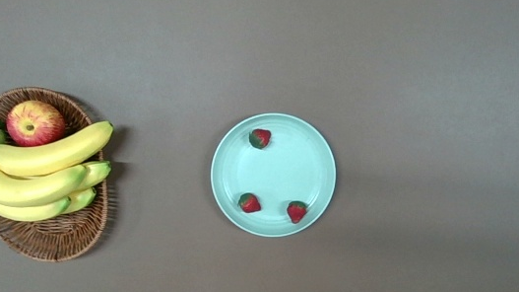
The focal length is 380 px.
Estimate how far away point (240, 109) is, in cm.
61.5
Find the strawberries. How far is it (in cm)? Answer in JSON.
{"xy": [249, 203], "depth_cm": 61.4}
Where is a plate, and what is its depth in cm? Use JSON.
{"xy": [286, 171], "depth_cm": 62.8}
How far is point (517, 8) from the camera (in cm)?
58.6
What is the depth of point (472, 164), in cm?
62.9
